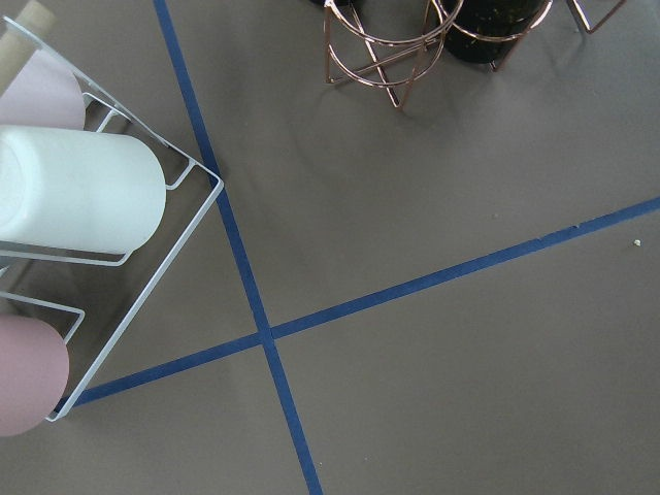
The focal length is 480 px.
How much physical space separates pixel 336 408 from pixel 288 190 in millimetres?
179

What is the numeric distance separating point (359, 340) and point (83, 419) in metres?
0.23

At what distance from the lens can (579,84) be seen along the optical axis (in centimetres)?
40.1

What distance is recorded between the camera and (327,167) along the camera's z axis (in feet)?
1.29

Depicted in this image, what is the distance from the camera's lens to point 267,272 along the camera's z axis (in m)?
0.39

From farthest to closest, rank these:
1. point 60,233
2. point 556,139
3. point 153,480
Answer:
1. point 556,139
2. point 153,480
3. point 60,233

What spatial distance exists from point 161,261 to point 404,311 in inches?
7.87

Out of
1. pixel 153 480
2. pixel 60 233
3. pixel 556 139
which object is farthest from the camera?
pixel 556 139

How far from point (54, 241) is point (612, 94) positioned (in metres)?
0.43

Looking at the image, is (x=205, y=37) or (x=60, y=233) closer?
(x=60, y=233)

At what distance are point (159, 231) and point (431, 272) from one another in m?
0.22

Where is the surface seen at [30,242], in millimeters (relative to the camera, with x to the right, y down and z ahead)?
(-158, -4, 252)

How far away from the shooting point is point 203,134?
1.295ft

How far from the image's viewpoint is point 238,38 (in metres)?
0.40

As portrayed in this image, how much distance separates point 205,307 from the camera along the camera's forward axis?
38.4cm

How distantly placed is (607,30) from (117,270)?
0.46 m

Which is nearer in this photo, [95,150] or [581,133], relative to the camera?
[95,150]

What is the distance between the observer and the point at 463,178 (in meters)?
0.39

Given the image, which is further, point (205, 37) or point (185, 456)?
point (205, 37)

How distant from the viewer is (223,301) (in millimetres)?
385

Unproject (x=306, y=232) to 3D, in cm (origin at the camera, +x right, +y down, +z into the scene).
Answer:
(-1.9, -1.4, 39.0)

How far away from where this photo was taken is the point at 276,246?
1.275ft

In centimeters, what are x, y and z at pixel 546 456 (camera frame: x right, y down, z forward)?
(17.0, 16.3, 37.8)
